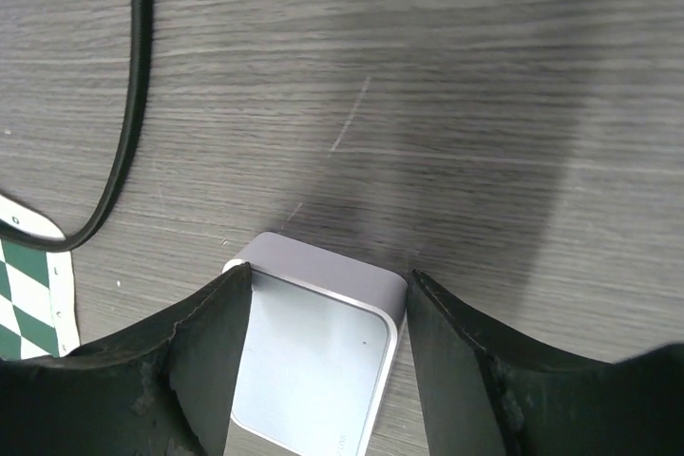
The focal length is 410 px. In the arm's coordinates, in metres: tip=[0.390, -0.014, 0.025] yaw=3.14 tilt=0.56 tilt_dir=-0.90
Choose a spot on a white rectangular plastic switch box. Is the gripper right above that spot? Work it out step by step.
White rectangular plastic switch box: pixel (327, 306)
Going straight down, the gripper lands at: (328, 275)
Offset right in the picture ≈ 0.003 m
Offset up in the picture ≈ -0.007 m
Picture right, in the arm's axes = (cos(yaw), sin(yaw)) = (cos(3.14), sin(3.14)) = (-1.000, 0.002)
Picture up, in the arm's axes = (-sin(yaw), cos(yaw)) = (-0.002, -1.000)
Move = offset right × picture right + offset up × picture up = 0.003 × (-1.000, 0.002) + (-0.007) × (-0.002, -1.000) = (-0.003, 0.007) m
Target = tip + move = (0.390, -0.014) + (-0.003, 0.007) = (0.387, -0.007) m
Length of the move = √((-0.003)² + 0.007²) = 0.008 m
Lined up (within 0.02 m)? 0.008 < 0.02, so yes
